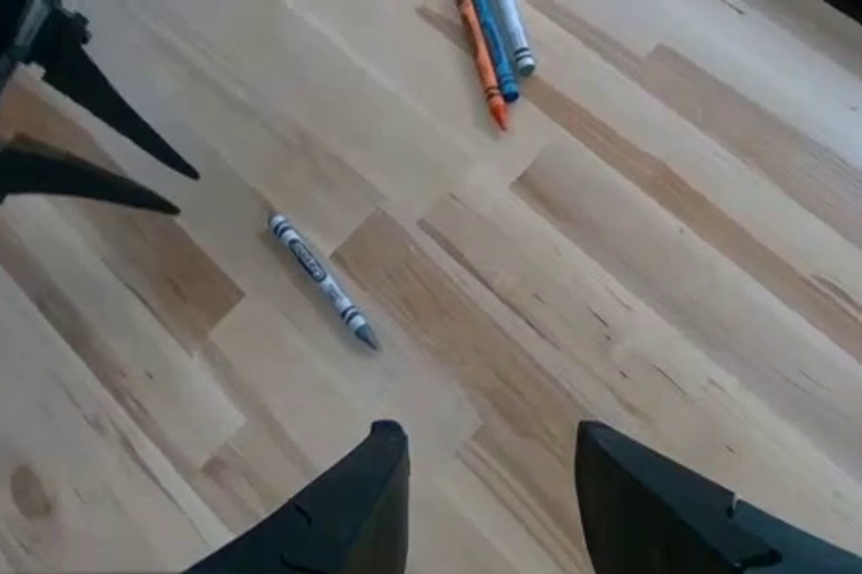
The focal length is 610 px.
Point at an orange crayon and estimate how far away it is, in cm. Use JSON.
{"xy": [496, 103], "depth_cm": 32.3}
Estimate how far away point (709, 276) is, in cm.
29.9
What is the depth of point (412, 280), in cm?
31.6
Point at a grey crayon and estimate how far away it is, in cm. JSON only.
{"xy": [281, 227], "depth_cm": 32.2}
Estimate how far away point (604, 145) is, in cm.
31.8
